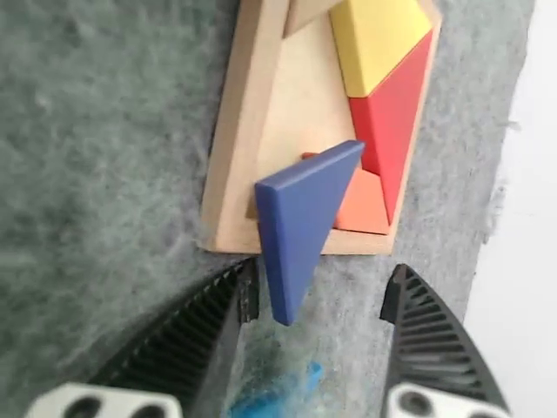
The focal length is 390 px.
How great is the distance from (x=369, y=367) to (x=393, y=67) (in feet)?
0.54

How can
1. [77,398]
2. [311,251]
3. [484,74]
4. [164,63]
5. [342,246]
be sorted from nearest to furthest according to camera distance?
[77,398], [164,63], [311,251], [342,246], [484,74]

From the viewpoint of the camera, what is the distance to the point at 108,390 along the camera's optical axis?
72 millimetres

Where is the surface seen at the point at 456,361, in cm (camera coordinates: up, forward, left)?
(-3.3, 8.5, -3.6)

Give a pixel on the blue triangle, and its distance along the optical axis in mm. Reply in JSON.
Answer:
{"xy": [300, 226], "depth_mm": 119}

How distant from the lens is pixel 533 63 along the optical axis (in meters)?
0.40

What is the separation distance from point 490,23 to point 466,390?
0.30 meters

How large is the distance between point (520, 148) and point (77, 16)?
1.404 ft

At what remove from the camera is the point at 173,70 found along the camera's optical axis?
94 mm

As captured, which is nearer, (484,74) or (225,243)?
(225,243)

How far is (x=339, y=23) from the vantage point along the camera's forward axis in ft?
0.44

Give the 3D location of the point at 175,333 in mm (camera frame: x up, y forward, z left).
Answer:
(-29, 90, 26)

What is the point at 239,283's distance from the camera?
0.362 feet

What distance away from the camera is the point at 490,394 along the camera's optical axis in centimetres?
7.6

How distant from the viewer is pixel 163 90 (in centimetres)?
9.3

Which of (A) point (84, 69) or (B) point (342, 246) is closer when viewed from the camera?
(A) point (84, 69)

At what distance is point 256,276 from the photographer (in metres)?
0.12

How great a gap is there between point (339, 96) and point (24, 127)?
107 mm
